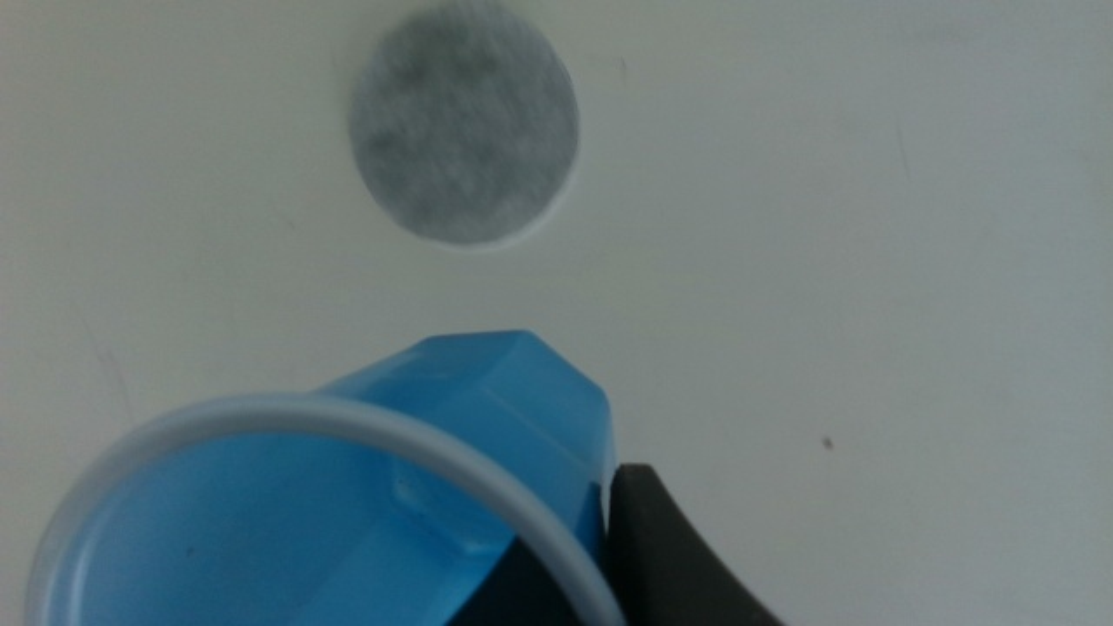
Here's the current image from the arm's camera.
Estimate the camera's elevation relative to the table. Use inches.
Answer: 11.7
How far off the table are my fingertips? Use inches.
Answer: 7.1
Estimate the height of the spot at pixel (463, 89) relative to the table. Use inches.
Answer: 0.6
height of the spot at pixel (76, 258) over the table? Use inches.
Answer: 0.0
